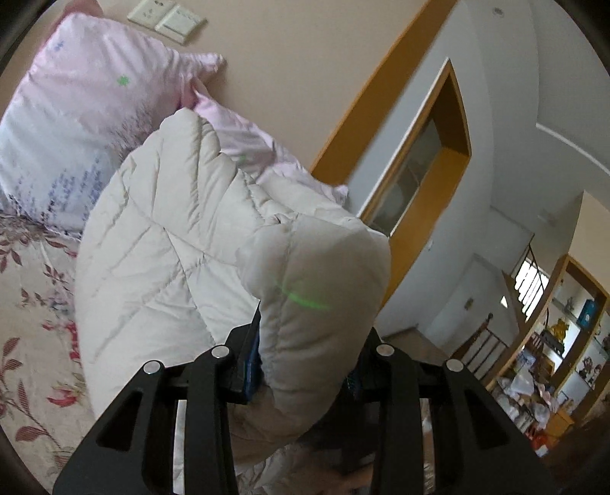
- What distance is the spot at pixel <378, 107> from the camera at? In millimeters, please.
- Estimated at 698 millimeters.
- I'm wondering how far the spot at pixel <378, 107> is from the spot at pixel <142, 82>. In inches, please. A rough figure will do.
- Roughly 29 inches in a straight line.
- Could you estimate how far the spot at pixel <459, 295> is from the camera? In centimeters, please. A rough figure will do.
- 386 centimeters.
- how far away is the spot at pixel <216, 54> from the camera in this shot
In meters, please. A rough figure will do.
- Estimated at 0.36 meters.
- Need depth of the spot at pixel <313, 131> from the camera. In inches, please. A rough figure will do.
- The camera is 24 inches from the spot at pixel <313, 131>.
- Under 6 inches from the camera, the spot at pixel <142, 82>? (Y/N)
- N.
